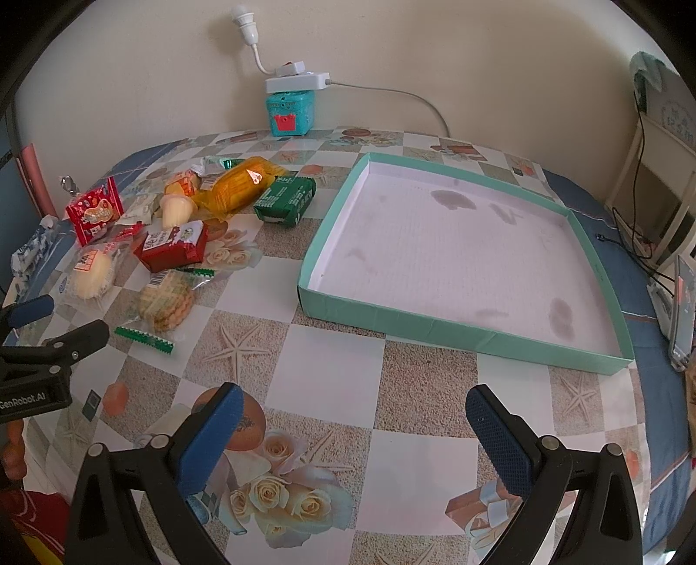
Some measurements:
I need to know which of the spot at (555, 423) and the spot at (149, 321) is farther from the camera.
the spot at (149, 321)
Tell me how far into the scene the spot at (207, 352) sits, measured from the camera. [millimetres] A rough figure will do.
167 mm
How far into the scene is the spot at (431, 390), counting from the camera in millimetres? A rough figure will do.
158 mm
